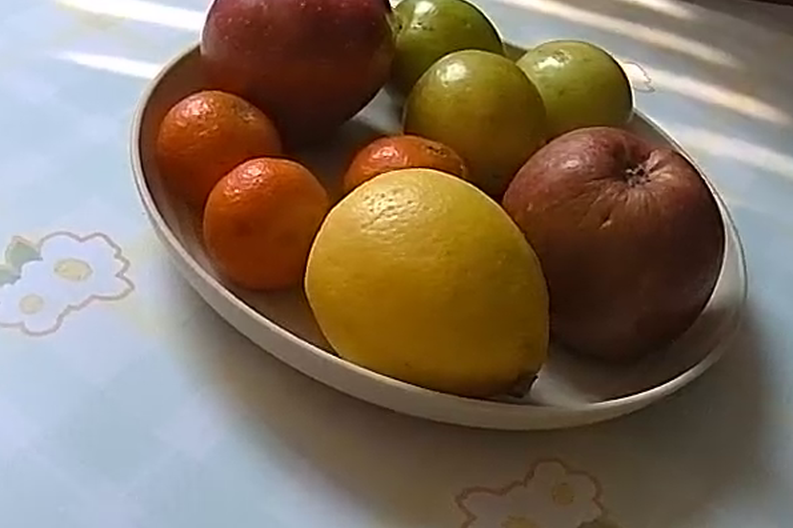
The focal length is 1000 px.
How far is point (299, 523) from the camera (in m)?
0.234
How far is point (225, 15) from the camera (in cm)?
29.4
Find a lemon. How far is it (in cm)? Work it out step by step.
Position in the image: (424, 284)
Opposite edges: (313, 247), (548, 310)
Span in pixels = √((548 − 313)² + (310 − 247)²) = 243 px
Physical span ≈ 6.1 cm
Depth = focal length × physical span / span in pixels = 1000 × 6.1 / 243 = 25.1 cm
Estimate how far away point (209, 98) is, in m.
0.284
